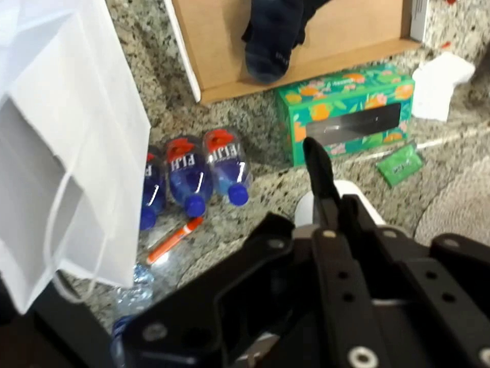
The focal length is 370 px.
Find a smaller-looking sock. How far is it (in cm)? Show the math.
Pixel: (269, 24)
Opposite edges: (246, 31), (294, 44)
Span in pixels = √((294 - 246)² + (44 - 31)²) = 50 px
Physical span ≈ 7.5 cm
Depth = focal length × physical span / span in pixels = 370 × 7.5 / 50 = 55.5 cm
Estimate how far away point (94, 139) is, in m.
0.364
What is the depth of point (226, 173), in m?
0.596
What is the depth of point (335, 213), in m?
0.147
